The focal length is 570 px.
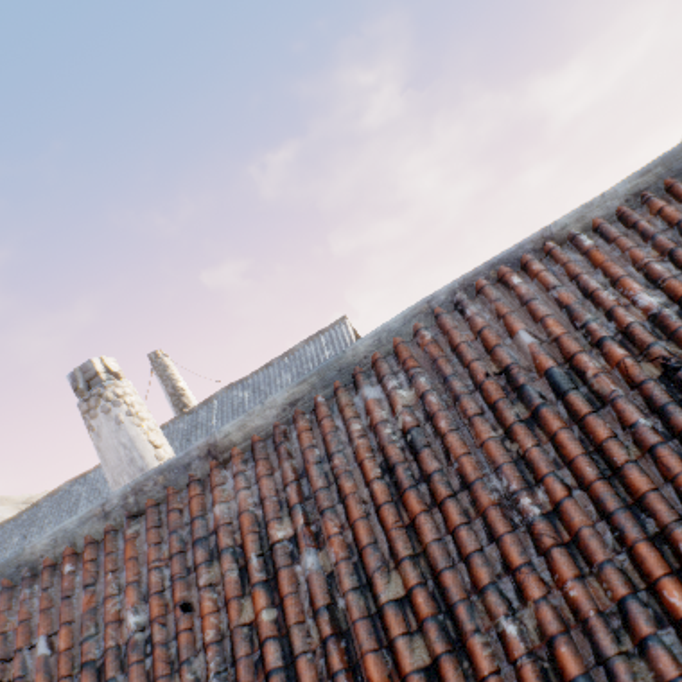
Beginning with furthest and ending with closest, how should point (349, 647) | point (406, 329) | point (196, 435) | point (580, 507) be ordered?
point (196, 435), point (406, 329), point (349, 647), point (580, 507)

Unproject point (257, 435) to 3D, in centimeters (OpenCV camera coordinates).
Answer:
(-65, 77, 476)

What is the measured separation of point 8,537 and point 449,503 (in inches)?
771

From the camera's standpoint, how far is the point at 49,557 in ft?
16.6

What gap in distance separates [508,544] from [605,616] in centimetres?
61

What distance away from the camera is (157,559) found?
4481 mm

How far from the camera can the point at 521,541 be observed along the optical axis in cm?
321

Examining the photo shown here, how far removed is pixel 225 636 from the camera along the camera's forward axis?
3.84 m

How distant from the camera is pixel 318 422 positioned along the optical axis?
14.8ft

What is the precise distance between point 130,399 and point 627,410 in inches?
254

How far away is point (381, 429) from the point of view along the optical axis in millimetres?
4116

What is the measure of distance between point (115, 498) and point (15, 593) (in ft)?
3.70

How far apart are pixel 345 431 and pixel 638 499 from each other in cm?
210

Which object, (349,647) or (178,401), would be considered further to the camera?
(178,401)

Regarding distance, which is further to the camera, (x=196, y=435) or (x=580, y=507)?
(x=196, y=435)

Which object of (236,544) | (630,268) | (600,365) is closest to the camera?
(600,365)

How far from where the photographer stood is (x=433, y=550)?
3.41 m

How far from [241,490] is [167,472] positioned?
80cm

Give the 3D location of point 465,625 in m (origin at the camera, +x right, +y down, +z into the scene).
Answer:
(0.69, 1.56, 3.06)

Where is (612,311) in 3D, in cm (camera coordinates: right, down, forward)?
(187, -20, 375)

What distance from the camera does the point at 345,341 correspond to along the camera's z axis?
55.7ft

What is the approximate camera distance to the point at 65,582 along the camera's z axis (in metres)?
4.78
